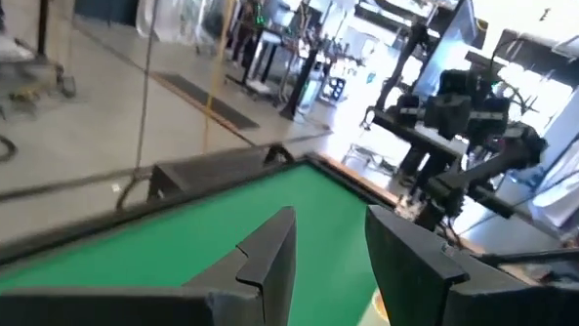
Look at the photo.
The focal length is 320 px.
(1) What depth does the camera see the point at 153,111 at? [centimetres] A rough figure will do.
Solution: 302cm, roughly.
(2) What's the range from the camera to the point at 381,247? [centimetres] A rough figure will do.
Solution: Depth: 9cm.
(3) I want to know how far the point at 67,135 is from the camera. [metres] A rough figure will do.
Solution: 2.13m.
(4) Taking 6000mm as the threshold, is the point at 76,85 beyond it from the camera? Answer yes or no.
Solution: no
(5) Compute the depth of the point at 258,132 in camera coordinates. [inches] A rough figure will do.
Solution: I'd estimate 144in.
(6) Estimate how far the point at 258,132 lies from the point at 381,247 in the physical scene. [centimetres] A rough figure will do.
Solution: They're about 360cm apart.
